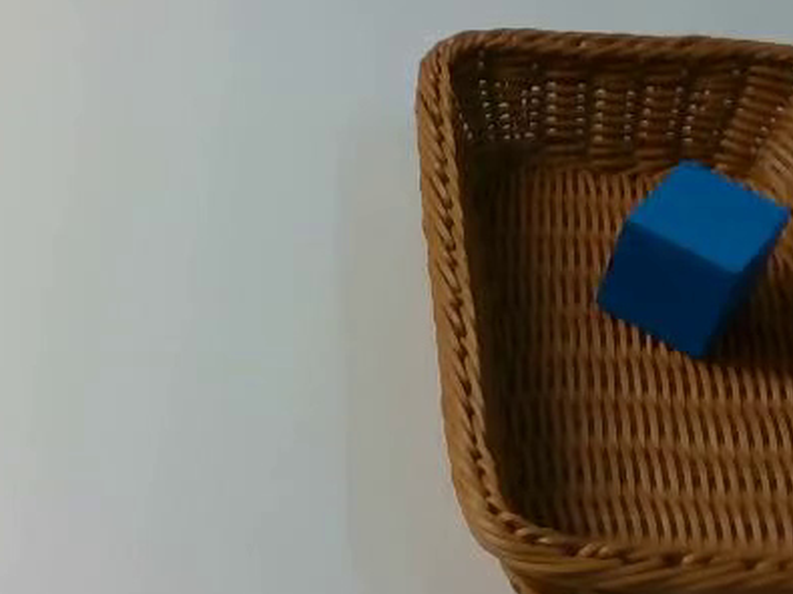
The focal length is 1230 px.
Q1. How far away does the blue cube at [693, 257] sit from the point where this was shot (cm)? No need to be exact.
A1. 49 cm

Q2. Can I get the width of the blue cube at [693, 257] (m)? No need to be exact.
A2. 0.05 m

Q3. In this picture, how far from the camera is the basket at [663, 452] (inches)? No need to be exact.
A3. 19 in

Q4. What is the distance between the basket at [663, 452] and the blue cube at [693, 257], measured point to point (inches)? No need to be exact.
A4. 3 in

